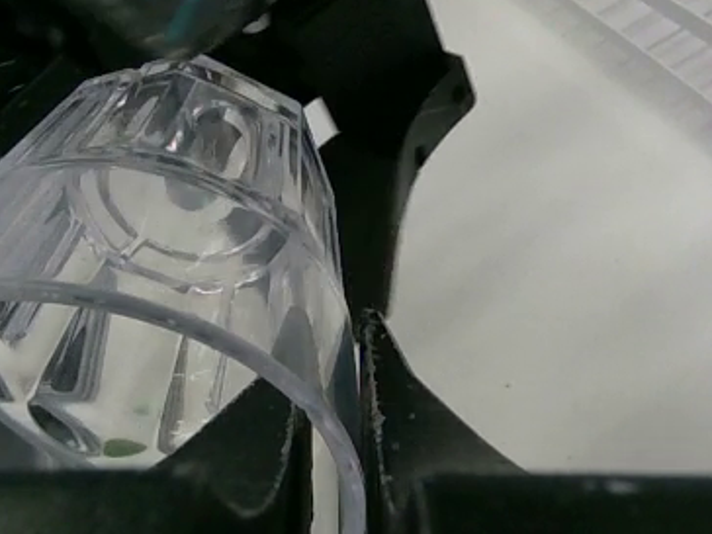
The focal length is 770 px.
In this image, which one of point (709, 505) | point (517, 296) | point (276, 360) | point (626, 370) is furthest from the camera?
point (517, 296)

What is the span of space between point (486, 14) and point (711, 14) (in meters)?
0.166

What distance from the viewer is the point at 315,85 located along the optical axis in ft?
0.808

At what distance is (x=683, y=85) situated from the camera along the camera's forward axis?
513 millimetres

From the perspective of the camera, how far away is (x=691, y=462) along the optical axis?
0.382m

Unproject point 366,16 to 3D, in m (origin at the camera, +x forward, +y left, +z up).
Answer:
(0.245, -0.003, 0.082)

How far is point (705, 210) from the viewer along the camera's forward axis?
0.457 m

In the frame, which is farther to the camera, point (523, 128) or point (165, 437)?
point (523, 128)

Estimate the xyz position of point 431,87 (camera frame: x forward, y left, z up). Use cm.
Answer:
(25.7, -2.5, 6.1)

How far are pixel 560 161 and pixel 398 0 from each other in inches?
11.14

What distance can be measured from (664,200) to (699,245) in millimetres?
38

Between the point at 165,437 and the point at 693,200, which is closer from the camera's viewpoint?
the point at 165,437

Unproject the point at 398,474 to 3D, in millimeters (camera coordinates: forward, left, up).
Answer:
(77, -4, -20)

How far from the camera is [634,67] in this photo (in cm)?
53.3

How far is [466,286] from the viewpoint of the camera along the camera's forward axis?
1.544 feet

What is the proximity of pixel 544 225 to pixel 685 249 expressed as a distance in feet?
0.272

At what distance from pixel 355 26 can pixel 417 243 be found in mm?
265

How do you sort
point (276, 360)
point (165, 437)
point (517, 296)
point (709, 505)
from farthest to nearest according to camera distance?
point (517, 296)
point (165, 437)
point (276, 360)
point (709, 505)

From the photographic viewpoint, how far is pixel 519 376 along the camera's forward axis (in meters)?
0.430

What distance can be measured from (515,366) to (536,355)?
0.014 m

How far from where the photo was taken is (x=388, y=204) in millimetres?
221

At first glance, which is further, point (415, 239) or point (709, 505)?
point (415, 239)

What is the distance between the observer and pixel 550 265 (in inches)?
18.26
